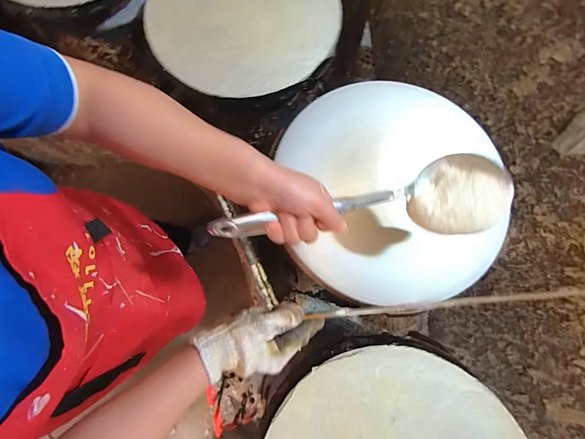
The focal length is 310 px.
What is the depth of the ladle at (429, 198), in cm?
35.8
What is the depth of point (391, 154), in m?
0.508
